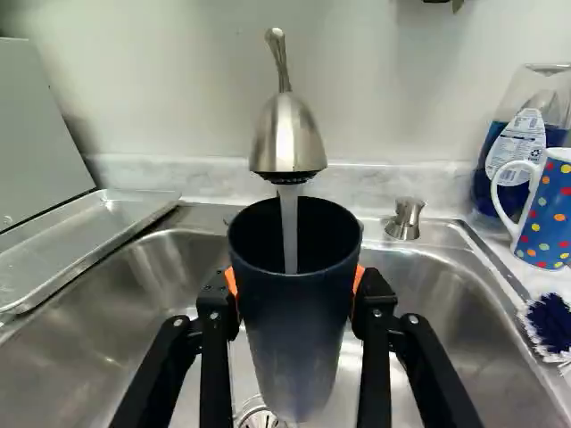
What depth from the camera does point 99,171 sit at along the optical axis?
0.509m

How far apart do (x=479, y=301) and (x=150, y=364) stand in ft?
1.060

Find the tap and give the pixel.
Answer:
[287, 139]

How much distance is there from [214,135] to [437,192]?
45.1 cm

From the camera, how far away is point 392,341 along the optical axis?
4.39 inches

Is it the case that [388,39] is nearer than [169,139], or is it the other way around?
[388,39]

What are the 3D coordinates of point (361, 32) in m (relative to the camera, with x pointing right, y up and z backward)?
(0.105, 0.290, -0.317)

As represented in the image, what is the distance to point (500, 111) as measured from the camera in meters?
0.320

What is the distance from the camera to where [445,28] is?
0.296 metres

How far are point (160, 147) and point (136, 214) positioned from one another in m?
0.160

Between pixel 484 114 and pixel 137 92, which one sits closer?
pixel 484 114

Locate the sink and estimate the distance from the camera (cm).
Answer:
(161, 299), 40.3 cm

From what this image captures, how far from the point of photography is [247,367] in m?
0.361

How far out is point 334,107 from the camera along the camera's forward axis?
14.78 inches

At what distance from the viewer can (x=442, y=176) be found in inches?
14.82

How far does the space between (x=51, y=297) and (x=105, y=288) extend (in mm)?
63

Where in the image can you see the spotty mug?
[546,214]

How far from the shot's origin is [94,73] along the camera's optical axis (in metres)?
0.417

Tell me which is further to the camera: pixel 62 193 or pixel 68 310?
pixel 62 193

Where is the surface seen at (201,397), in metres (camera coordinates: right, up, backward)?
(-0.037, -0.070, -0.084)
